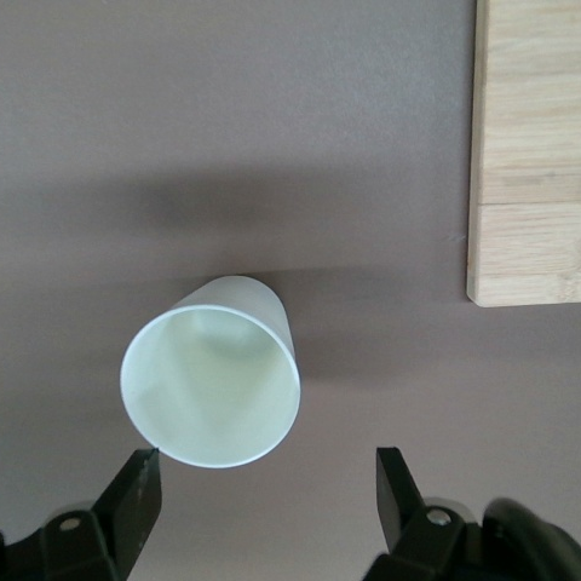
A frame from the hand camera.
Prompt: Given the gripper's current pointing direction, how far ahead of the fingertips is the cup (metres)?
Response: 0.095 meters

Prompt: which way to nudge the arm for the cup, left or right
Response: left

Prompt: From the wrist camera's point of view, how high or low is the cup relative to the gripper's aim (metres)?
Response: 0.004 meters up

